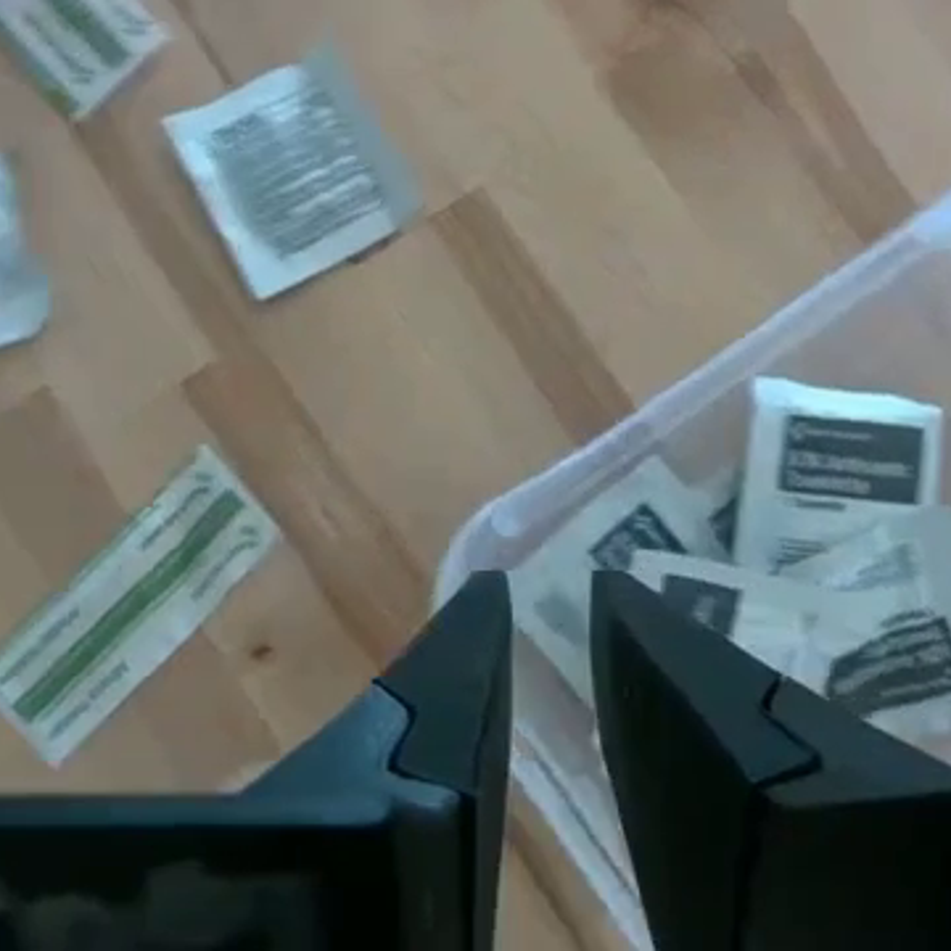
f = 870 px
Question: will need to grip the green-and-white strip located at (x=101, y=635), how wide is it
(in cm) Answer in a sentence.
Answer: I'd put it at 3.2 cm.

Question: Can you estimate how far the green-and-white strip located at (x=101, y=635) is from the green strip located at (x=165, y=577) in cm? Answer in a sentence.
Answer: It comes to 2.3 cm.

Question: What's the span of the green-and-white strip located at (x=101, y=635) along its longest direction in cm? Answer in a sentence.
Answer: I make the green-and-white strip located at (x=101, y=635) about 8.7 cm.

